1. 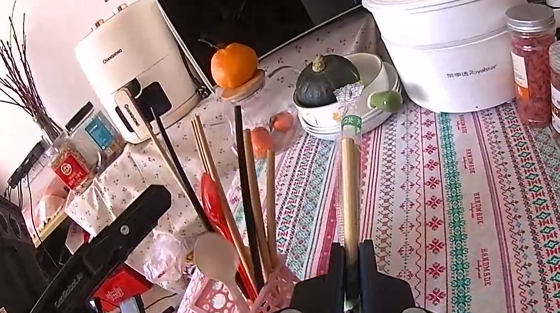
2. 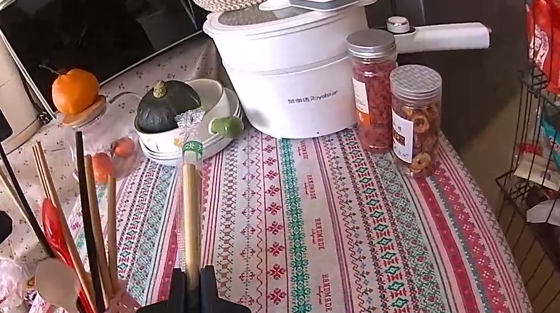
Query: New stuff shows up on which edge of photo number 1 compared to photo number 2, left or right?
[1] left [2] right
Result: [1] left
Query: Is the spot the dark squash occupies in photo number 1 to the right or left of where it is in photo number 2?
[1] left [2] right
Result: [2] right
